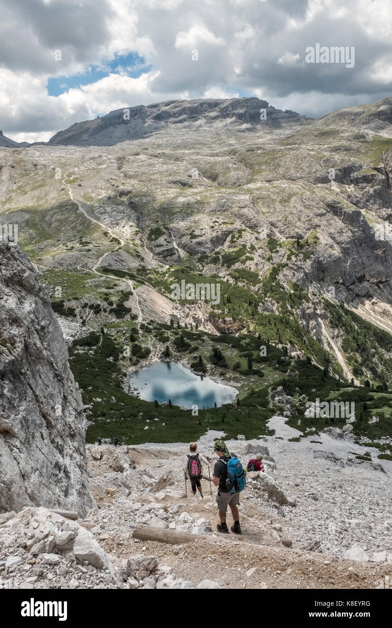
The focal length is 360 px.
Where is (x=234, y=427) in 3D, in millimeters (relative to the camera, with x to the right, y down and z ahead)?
(5087, 14976, 47379)

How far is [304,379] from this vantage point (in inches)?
2671

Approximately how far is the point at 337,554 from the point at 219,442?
18.1ft

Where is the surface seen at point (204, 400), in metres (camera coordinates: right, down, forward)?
(1.58, 15.51, 64.75)

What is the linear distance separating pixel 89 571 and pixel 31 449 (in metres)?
5.81

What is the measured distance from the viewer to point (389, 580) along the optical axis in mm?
7571

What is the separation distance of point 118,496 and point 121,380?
5097 cm

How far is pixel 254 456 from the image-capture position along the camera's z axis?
26941 mm

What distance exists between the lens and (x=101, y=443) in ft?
114

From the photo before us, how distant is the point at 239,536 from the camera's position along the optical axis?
11.0 meters

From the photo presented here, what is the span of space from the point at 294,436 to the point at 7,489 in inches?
1584

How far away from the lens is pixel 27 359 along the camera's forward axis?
13.9m

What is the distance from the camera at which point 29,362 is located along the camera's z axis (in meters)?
14.1

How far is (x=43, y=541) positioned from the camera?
742 centimetres

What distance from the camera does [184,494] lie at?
16170 millimetres

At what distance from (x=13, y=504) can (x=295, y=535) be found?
9.83m

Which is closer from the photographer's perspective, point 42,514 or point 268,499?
point 42,514

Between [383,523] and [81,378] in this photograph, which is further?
[81,378]

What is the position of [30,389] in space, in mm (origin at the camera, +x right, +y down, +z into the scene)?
(-6156, 2846, 13507)
